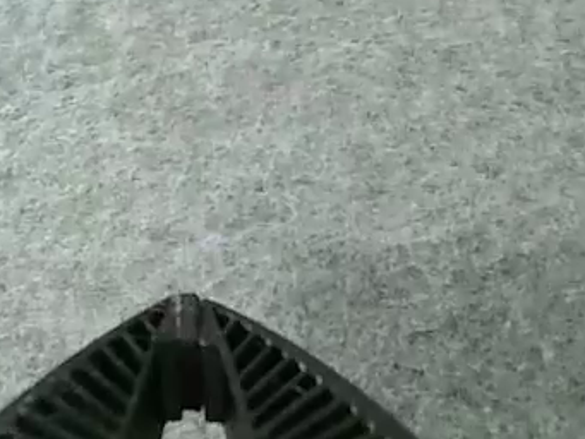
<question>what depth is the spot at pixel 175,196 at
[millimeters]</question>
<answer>176</answer>
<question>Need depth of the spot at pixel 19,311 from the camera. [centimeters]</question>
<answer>17.4</answer>
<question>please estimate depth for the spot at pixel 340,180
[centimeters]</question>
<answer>17.0</answer>
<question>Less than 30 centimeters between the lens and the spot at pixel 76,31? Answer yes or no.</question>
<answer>yes</answer>
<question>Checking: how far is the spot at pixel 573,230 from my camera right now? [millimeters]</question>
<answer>159</answer>
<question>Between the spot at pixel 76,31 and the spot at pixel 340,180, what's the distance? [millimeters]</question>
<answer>81</answer>
